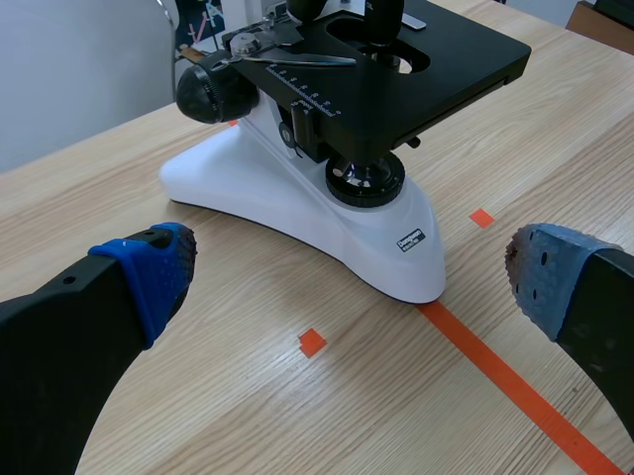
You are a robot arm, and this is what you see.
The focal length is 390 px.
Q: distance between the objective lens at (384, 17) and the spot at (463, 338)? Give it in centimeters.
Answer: 24.3 cm
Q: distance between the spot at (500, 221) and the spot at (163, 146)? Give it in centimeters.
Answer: 39.3 cm
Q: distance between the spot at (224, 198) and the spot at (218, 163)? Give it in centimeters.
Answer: 3.4 cm
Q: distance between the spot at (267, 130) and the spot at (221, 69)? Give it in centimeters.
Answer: 6.4 cm
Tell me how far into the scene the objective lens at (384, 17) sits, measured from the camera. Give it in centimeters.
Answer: 23.0 cm
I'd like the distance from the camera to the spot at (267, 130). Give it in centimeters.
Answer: 34.5 cm
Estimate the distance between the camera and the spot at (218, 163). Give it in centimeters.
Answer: 37.2 cm
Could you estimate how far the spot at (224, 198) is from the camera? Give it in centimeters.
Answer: 37.1 cm
